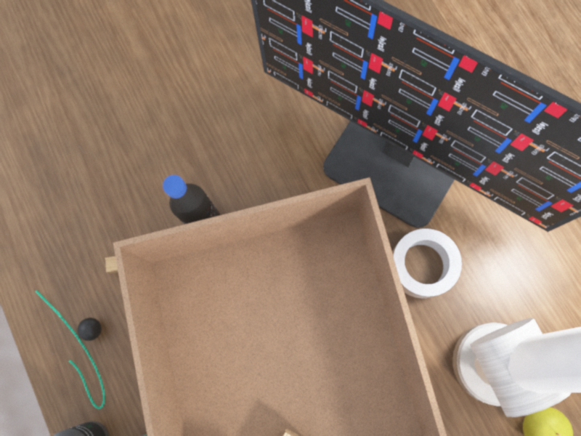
<question>Which is nearer to us in this shot, the ball at (89, 329) or the monitor at (425, 110)?</question>
<answer>monitor</answer>
<question>Can you tell how far the spot at pixel (407, 358) is from the camera? Measure in metres. Just the number.</question>
<answer>0.850</answer>
<question>From the camera's viewpoint, is the spot at pixel (368, 393) closer in than the spot at pixel (428, 88)? True or false?</question>
<answer>False</answer>
<question>Find the distance between the spot at pixel (174, 43) and the camera. Measure in metres. Just the number.</question>
<answer>1.080</answer>
<question>Please tell me the depth of the spot at pixel (179, 55) as seen from the camera. Measure in metres. Just the number.</question>
<answer>1.073</answer>
<question>How far away from the viewer does the spot at pixel (502, 8) sit? Measure in metres. Just the number.</question>
<answer>2.071</answer>
<question>How far does the spot at pixel (438, 346) lie from the point of view of this shot? Measure in metres. Just the number.</question>
<answer>0.930</answer>
<question>what is distance between the ball at (89, 329) and the monitor at (425, 110)
Measure in metres. Just the number.</question>
<answer>0.649</answer>
